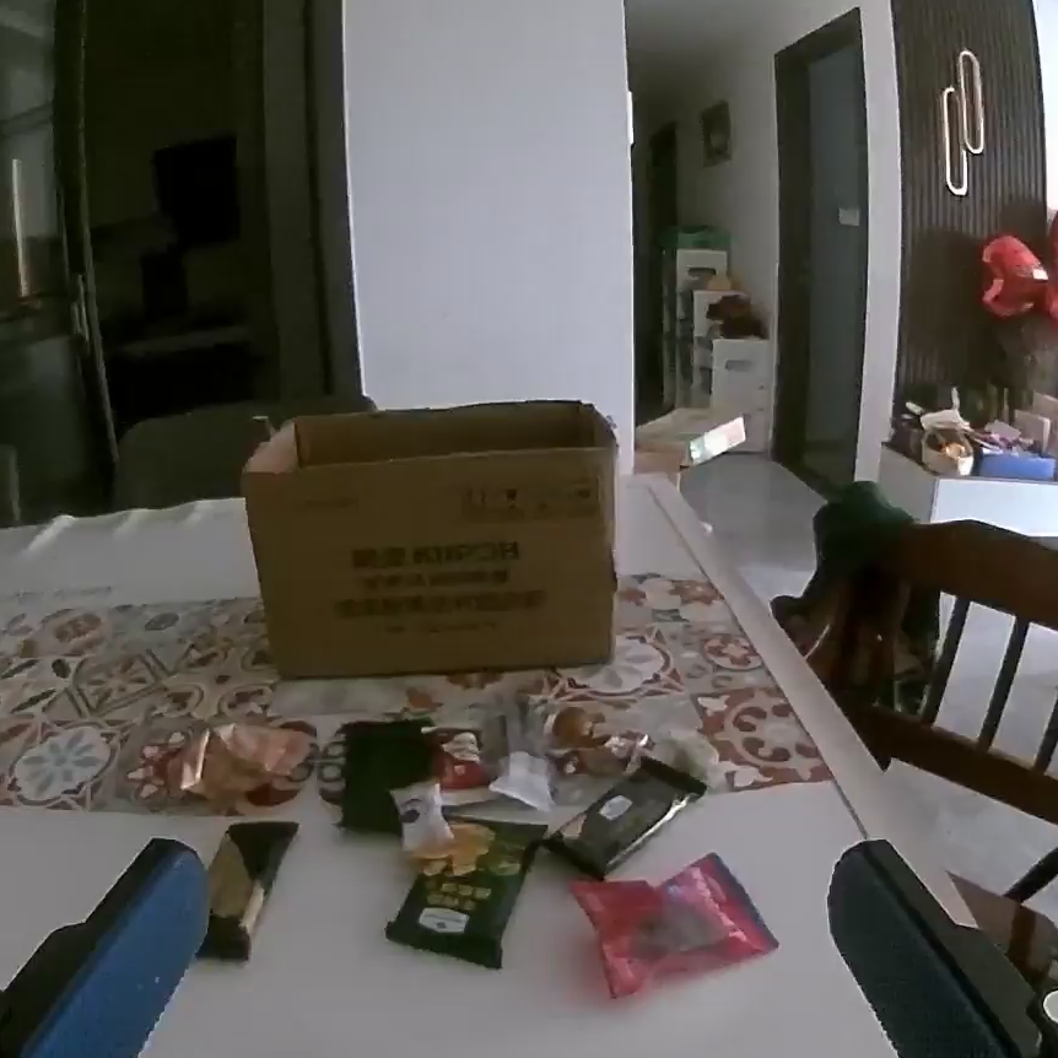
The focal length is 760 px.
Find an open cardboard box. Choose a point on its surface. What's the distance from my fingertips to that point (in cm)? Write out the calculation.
Where the fingertips would meet: at (526, 828), depth ≈ 12.9 cm
Open cardboard box: at (433, 561), depth ≈ 46.5 cm
Forward = object depth - fingertip depth = 46.5 - 12.9 = 33.6 cm
Right of the fingertips ≈ -5.4 cm
Down from the fingertips ≈ -7.2 cm
Straight-line distance = √(forward² + right² + down²) = √(33.6² + (-5.4)² + (-7.2)²) = 34.8 cm
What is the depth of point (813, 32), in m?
2.326
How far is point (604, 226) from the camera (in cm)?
144.9
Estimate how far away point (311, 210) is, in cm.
148.4
